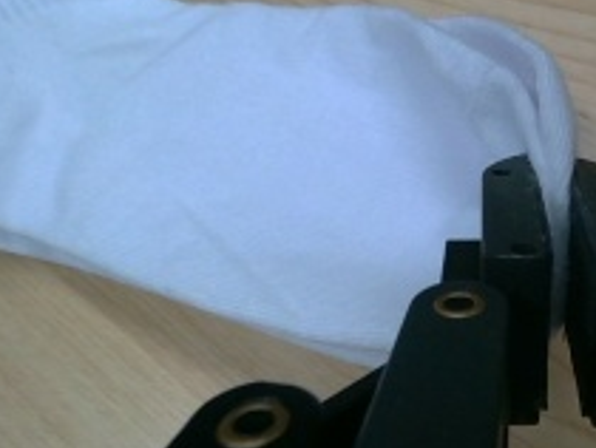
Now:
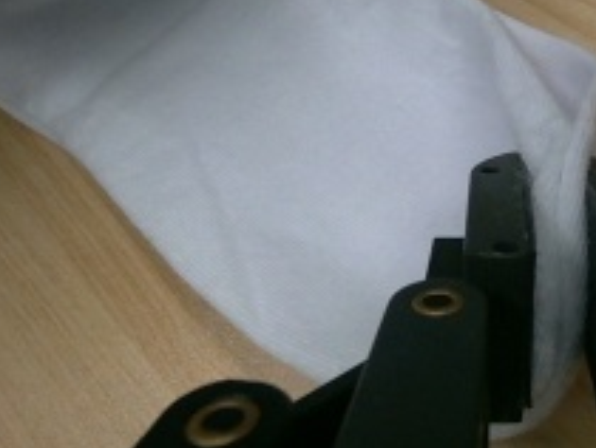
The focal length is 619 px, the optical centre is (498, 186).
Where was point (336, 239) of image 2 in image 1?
[155, 141]
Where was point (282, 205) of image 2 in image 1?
[118, 126]
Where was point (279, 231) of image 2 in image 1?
[115, 142]
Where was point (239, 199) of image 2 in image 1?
[87, 126]
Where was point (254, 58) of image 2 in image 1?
[100, 32]
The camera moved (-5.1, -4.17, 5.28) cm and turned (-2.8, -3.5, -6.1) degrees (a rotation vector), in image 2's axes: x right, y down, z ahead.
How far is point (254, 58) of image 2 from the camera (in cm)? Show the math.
In image 1: (100, 32)
Lens distortion: small
With the camera's turn undone = (100, 32) rotated by (2.8, 3.5, 6.1) degrees = (166, -33)
Parallax in y = -33 − 58 = -91 px
Pixels from centre = -33 − 186 = -219 px
Depth = (focal length × move down − pixels from centre × move ahead) / parallax = (619 × (-4.17) − (-219) × 5.28) / (-91) = (-2581.23 − (-1156.32)) / (-91) = -1424.91 / (-91) = 15.7 cm
